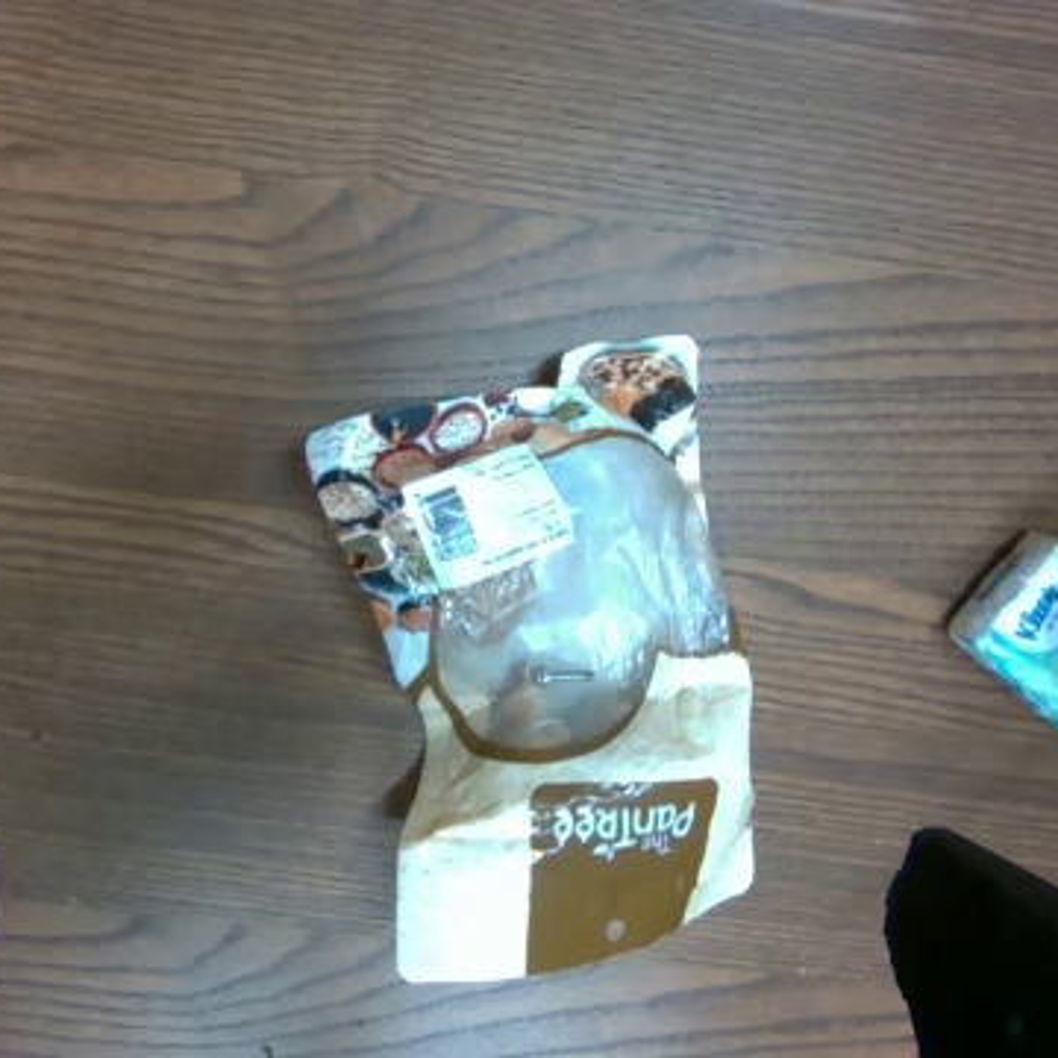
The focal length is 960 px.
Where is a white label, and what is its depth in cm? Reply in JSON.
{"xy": [492, 515], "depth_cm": 31.7}
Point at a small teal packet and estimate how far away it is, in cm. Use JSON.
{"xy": [1053, 621], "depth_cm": 34.6}
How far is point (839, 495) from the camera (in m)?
0.373
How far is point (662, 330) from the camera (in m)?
0.366
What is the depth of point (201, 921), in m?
0.371
